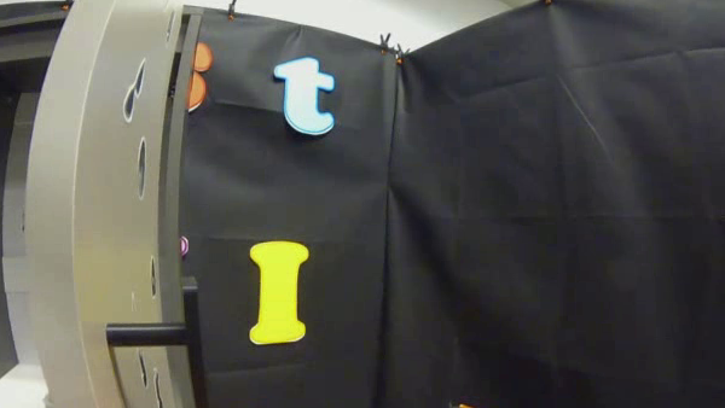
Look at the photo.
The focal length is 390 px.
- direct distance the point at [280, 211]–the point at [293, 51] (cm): 53
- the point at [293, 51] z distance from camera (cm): 103
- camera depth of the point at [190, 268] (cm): 89
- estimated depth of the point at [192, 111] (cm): 89
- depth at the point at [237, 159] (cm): 96
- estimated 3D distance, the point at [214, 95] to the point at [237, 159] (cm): 20
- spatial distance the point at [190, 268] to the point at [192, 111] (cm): 45
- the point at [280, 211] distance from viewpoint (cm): 101
